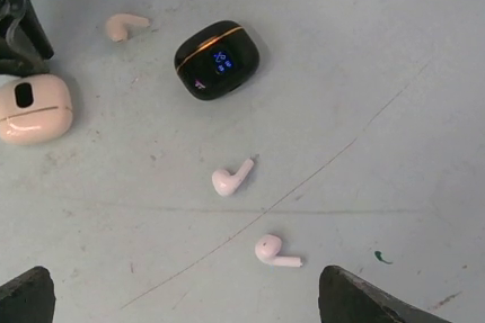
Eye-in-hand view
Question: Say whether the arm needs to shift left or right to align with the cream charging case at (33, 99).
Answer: left

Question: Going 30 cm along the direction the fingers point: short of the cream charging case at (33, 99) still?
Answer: No.

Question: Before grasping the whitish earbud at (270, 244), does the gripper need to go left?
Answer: No.

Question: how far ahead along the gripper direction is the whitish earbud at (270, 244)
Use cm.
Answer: 10.1

